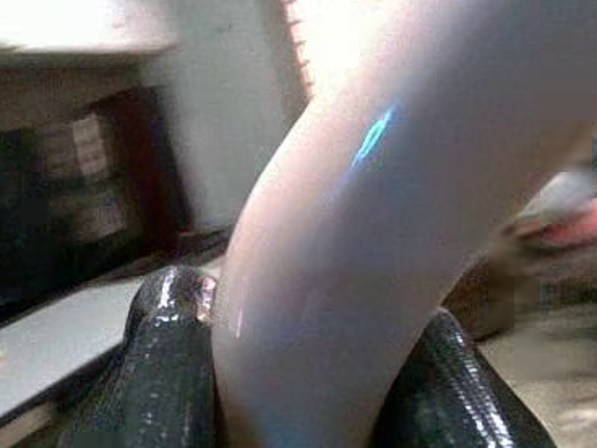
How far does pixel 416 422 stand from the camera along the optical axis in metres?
0.064

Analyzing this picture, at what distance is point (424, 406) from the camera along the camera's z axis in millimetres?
65

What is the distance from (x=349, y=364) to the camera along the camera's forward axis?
0.064 m

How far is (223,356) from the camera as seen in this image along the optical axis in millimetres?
69

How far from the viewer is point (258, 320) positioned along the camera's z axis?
6.5cm

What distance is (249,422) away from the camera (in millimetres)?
68

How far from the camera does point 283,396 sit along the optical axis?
0.215 ft
